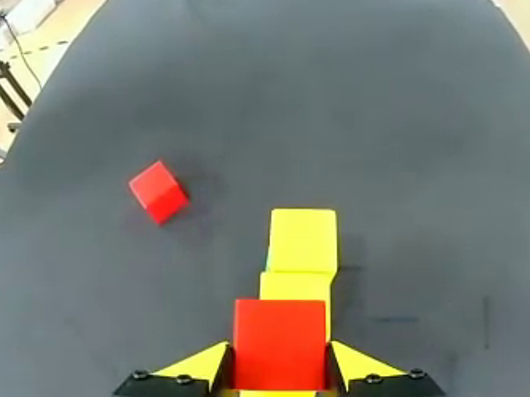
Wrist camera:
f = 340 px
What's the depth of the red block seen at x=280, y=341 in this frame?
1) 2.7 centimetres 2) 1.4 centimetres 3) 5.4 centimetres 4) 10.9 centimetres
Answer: 4) 10.9 centimetres
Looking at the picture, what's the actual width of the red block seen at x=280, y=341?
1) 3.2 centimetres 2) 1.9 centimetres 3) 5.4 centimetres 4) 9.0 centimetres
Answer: 1) 3.2 centimetres
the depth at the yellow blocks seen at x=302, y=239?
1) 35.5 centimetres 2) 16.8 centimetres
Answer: 2) 16.8 centimetres
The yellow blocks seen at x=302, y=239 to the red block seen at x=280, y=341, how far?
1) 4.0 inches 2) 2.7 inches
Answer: 2) 2.7 inches
